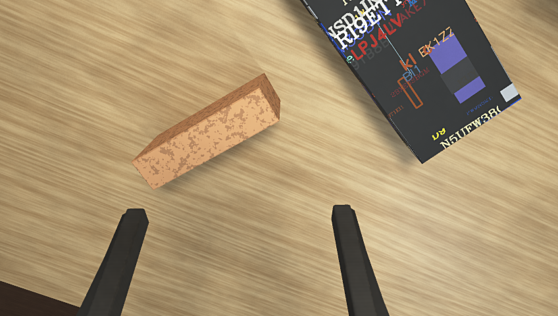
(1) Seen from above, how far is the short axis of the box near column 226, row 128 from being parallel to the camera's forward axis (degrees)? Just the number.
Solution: 30
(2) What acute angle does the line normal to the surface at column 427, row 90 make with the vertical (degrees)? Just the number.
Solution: 0
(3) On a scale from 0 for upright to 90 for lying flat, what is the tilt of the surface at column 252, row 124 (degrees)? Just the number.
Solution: 90
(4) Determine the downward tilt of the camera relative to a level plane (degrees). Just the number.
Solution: 67
